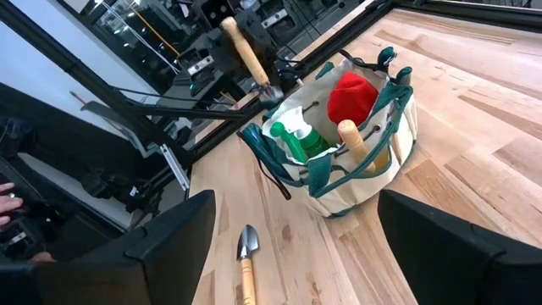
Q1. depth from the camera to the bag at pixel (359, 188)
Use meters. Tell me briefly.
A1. I'd estimate 0.337 metres.

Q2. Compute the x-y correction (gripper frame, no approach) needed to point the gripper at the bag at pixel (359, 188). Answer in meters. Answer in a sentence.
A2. It's 0.091 metres right and 0.104 metres down in the gripper's frame.

